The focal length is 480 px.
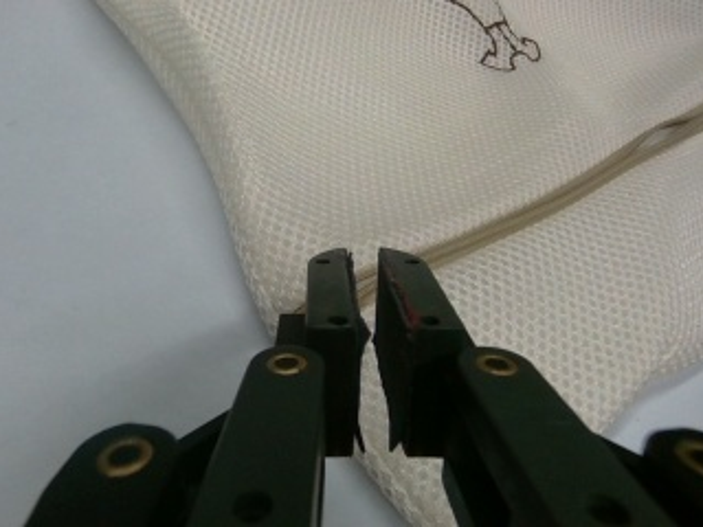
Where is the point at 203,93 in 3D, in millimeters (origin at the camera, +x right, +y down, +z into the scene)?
(-58, -67, 182)

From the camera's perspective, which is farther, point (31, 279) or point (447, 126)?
point (447, 126)

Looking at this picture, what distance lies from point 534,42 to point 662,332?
176 mm

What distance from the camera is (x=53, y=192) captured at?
16.6cm

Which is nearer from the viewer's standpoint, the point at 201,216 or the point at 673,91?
the point at 201,216

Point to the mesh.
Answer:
(563, 220)

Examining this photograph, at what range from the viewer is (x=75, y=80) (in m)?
0.196

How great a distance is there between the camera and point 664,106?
0.880 ft

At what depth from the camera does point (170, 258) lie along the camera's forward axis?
163mm

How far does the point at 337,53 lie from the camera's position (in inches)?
8.83

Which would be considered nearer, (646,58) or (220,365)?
(220,365)

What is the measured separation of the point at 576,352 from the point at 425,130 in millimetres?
113

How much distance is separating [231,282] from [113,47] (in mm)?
135

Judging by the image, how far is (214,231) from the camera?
0.566 feet

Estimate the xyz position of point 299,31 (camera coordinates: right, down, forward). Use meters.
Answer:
(-0.024, -0.107, 0.219)

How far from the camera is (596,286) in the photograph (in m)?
0.186

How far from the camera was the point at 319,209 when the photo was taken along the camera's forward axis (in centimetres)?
17.5

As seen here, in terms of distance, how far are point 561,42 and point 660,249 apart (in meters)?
0.148
